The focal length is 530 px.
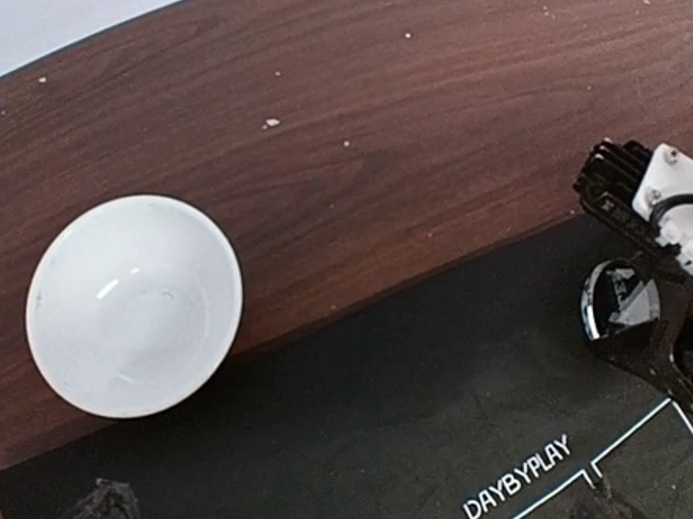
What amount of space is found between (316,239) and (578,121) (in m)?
0.222

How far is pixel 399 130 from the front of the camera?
356mm

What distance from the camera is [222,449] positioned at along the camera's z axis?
261 millimetres

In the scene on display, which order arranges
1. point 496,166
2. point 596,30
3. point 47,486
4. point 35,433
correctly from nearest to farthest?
point 47,486 → point 35,433 → point 496,166 → point 596,30

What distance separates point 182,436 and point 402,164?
21.8 cm

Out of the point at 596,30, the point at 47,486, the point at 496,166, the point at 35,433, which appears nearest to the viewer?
the point at 47,486

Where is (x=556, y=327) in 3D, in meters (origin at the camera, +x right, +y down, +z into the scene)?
(0.124, 0.041, 0.293)

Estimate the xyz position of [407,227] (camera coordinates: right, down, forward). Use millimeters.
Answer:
(38, -20, 326)

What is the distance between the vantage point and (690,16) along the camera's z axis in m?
0.439

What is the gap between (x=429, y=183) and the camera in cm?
34.0

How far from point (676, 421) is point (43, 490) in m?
0.375

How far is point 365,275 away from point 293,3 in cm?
25.5

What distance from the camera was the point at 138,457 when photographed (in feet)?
0.839

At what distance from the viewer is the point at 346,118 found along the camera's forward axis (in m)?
0.360

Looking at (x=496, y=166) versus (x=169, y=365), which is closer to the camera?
(x=169, y=365)

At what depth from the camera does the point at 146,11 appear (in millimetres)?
412

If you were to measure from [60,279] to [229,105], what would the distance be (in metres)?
0.176

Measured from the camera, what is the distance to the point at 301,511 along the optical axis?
250 mm

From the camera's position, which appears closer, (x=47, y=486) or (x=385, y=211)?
(x=47, y=486)

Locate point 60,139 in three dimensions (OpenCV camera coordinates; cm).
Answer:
(-21.7, -9.0, 35.2)

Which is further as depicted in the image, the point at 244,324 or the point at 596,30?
the point at 596,30

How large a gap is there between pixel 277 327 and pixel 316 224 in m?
0.070

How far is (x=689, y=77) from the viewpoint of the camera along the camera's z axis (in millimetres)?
398
